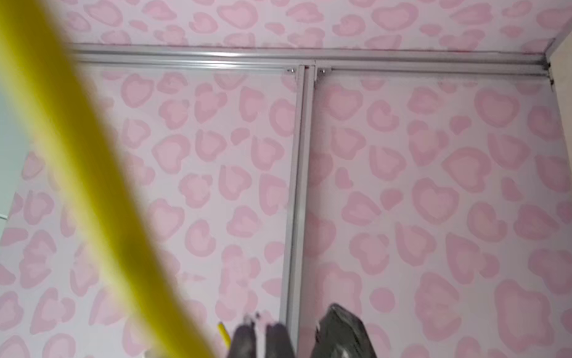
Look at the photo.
Q: The point at [391, 324]: more than 10 inches from the lens or not?
A: yes
Q: Looking at this photo, what's the depth of the point at [510, 89] in inches?
A: 29.3 inches
Q: What's the distance from my viewpoint to the point at [95, 319] in inches?
A: 28.0 inches
Q: Range to the point at [270, 134] in inches?
A: 30.1 inches
Q: Nearer to camera: the point at [502, 207], or the point at [98, 208]?
A: the point at [98, 208]
Q: At what distance from the camera does the point at [141, 350] appear in inches?
A: 27.3 inches
